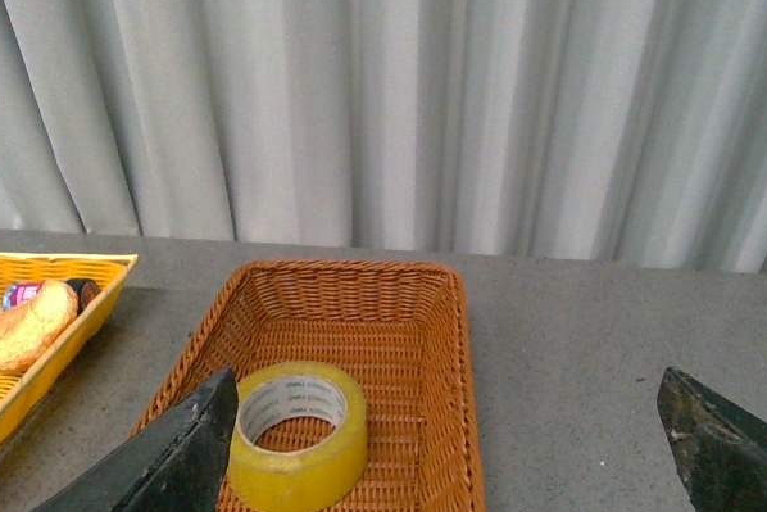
Q1. In the eye-in-hand camera, how far vertically is the tape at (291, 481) from the gripper's approach line? Answer in cm. Roughly is fine.
A1. Around 22 cm down, I think.

Q2. Robot, how far forward along the tool axis is the tape from your fingertips? Answer in cm. Roughly is fine.
A2. 14 cm in the pointing direction.

Q3. Sideways move to line up with the tape, please. Answer in cm. Roughly is fine.
A3. It's 8 cm left.

